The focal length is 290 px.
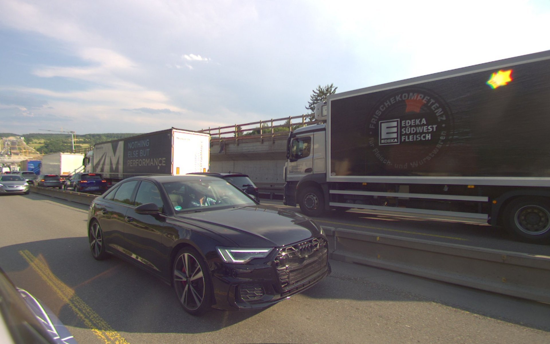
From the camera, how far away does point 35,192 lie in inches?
872

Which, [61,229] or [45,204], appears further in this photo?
[45,204]

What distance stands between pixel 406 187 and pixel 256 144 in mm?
15030

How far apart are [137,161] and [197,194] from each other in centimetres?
1534

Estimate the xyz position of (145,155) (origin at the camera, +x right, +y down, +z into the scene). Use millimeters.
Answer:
(-8055, -956, 18312)

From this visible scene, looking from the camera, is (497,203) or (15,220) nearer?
(497,203)

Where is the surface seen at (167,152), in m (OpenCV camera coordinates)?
(-5.96, -1.07, 16.45)

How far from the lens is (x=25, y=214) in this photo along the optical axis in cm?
1071

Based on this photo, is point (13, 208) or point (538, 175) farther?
point (13, 208)

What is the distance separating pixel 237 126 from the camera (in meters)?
22.9

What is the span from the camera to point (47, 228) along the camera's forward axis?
7.73 metres

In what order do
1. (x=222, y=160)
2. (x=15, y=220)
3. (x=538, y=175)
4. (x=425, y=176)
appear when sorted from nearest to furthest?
(x=538, y=175) < (x=425, y=176) < (x=15, y=220) < (x=222, y=160)

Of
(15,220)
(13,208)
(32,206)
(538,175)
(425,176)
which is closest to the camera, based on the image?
(538,175)

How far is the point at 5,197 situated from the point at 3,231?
15.5 metres

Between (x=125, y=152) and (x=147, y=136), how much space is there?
3.13 m

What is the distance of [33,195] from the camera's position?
2079 centimetres

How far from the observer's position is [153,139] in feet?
58.0

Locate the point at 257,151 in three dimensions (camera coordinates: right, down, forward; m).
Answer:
(-0.97, -1.43, 21.59)

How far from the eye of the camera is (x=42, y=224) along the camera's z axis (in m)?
8.45

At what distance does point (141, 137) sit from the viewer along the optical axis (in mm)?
18573

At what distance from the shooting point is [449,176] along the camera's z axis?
6.75 meters

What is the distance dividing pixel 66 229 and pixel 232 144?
16409 millimetres

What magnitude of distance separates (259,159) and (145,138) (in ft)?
27.6
